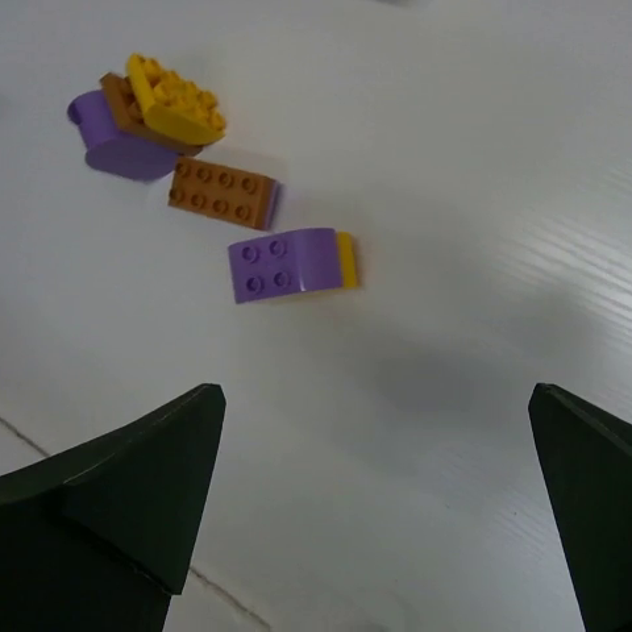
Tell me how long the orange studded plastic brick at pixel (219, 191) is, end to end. ~0.064 meters
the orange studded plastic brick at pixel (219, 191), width ~0.029 meters
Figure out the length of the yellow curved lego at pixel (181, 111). ~0.060 meters
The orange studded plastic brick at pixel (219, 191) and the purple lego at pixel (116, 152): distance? ~0.064 meters
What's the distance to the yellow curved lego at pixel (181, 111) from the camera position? ~0.291 meters
